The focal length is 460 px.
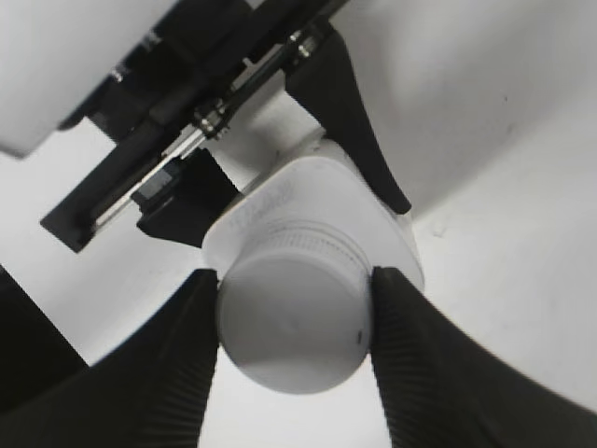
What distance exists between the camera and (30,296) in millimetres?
281

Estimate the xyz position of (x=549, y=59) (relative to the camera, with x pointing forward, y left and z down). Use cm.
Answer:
(19.4, -10.5, -6.2)

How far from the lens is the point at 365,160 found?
16.3cm

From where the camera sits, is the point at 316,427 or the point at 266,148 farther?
the point at 316,427

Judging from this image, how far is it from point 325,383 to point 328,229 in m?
0.040

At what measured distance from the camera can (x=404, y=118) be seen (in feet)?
0.697

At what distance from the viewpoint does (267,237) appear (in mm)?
122

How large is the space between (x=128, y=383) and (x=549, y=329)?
21.2 cm

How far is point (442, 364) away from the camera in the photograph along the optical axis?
2.97 inches

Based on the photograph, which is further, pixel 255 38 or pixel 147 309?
pixel 147 309

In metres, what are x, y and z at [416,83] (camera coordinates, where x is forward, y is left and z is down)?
(0.208, -0.052, -0.056)

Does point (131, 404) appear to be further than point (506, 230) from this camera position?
No

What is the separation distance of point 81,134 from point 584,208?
0.252 m

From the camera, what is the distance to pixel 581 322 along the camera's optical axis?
0.217 m

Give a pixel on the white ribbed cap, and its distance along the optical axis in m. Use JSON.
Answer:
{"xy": [294, 322], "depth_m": 0.113}

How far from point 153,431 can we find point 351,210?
79 mm

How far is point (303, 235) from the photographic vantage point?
0.391 ft

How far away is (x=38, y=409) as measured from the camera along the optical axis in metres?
0.065
